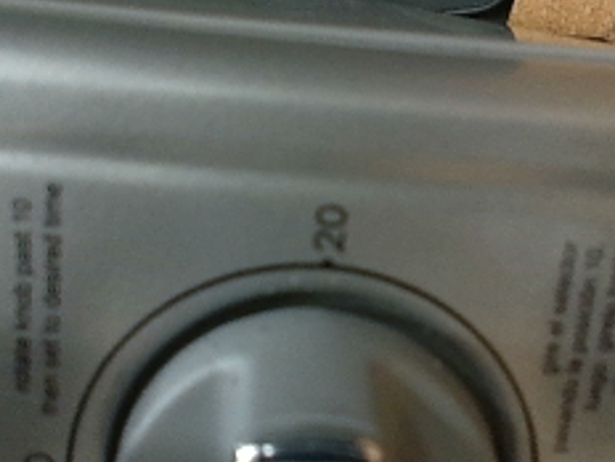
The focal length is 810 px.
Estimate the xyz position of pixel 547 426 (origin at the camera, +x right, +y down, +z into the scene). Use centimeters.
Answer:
(2.2, 1.8, 7.6)

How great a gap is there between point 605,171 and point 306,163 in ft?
0.08

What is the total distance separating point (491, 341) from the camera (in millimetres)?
73

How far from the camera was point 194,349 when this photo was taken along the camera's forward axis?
72mm

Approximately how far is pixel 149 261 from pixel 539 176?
34 mm

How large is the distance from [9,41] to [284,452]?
40 millimetres

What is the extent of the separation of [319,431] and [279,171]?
21mm

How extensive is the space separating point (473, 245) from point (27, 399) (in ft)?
0.14

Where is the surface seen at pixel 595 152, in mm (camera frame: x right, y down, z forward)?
(24, -7, 69)

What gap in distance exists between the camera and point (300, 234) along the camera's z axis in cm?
6.9

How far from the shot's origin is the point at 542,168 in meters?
0.07

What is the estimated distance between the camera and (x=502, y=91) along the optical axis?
69 mm

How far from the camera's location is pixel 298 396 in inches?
2.58

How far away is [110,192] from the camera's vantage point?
0.221 ft

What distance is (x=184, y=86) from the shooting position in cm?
6.6

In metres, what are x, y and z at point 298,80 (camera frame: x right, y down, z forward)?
(-0.001, -0.012, 0.067)

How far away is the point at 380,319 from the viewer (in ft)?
0.23

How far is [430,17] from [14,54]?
0.949 ft
